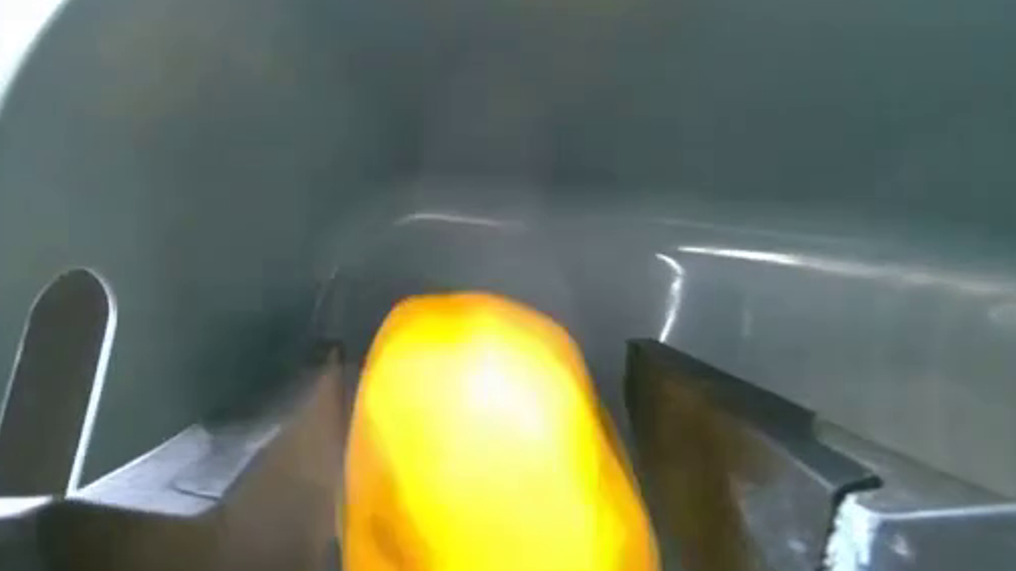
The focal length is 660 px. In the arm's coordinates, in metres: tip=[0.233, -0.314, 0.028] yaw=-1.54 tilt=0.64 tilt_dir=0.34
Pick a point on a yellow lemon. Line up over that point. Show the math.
Yellow lemon: at (482, 467)
Spot straight below the gripper: (498, 366)
Gap right in the picture ~ 0.000 m
Gap up in the picture ~ -0.015 m
Picture right, in the arm's axes = (cos(yaw), sin(yaw)) = (cos(-1.54), sin(-1.54)) = (0.031, -1.000)
Picture up, in the arm's axes = (-sin(yaw), cos(yaw)) = (1.000, 0.031)
Move = gap right * picture right + gap up * picture up = 0.000 * (0.031, -1.000) + (-0.015) * (1.000, 0.031) = (-0.015, 0.000) m
New position = tip + move = (0.233, -0.314) + (-0.015, 0.000) = (0.218, -0.314) m
Distance to move = sqrt((-0.015)**2 + 0.000**2) = 0.015 m
Lined up before the move (within 0.02 m)? 0.015 < 0.02, so yes
